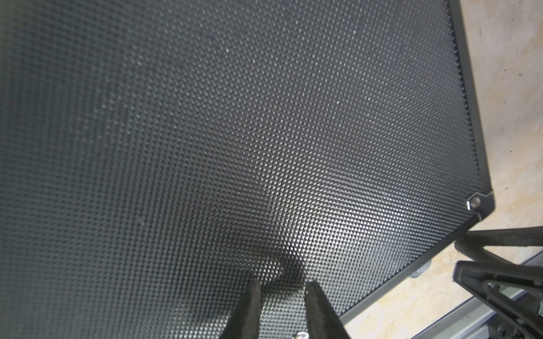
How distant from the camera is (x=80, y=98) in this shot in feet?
0.218

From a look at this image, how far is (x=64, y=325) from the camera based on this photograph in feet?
0.258

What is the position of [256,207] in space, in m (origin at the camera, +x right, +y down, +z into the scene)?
(-0.008, 0.015, 0.089)

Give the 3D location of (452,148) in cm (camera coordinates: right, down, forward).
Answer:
(10.2, -1.3, 10.8)

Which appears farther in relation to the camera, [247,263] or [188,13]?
[247,263]

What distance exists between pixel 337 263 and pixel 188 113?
10.1 centimetres

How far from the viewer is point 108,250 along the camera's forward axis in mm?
78

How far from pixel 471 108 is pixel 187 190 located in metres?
0.156

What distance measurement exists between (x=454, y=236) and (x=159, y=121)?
18.0 cm

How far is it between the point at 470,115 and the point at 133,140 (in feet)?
0.552

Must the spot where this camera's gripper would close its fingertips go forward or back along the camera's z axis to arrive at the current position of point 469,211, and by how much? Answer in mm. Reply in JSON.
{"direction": "forward", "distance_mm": 27}

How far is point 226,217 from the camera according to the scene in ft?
0.284

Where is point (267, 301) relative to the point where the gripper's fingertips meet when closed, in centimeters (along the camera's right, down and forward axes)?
(-0.4, 1.1, 0.3)

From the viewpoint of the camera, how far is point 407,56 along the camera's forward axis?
0.091m

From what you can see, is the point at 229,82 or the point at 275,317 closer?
the point at 229,82

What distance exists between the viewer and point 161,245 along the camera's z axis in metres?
0.082

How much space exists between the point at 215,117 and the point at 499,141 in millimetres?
275

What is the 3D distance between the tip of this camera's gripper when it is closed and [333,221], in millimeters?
41

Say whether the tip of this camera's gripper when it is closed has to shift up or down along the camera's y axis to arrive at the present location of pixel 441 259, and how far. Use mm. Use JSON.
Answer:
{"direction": "down", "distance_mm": 35}

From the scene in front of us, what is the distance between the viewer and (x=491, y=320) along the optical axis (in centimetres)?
24.4

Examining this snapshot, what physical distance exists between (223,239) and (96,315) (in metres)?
0.059

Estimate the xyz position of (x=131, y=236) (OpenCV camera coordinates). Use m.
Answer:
(-0.060, 0.025, 0.079)

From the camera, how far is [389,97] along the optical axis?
9.4 centimetres

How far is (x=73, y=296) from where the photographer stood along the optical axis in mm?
77
